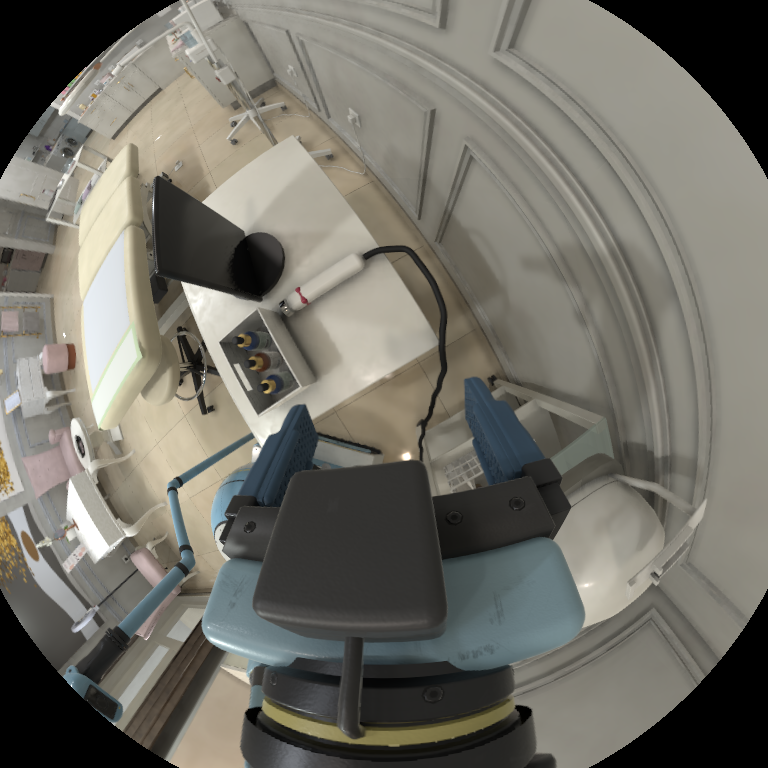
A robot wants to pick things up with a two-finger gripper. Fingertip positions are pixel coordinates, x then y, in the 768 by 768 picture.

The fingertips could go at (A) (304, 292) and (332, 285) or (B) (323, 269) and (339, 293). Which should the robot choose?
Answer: B

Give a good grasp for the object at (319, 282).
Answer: [[313, 274], [329, 300]]

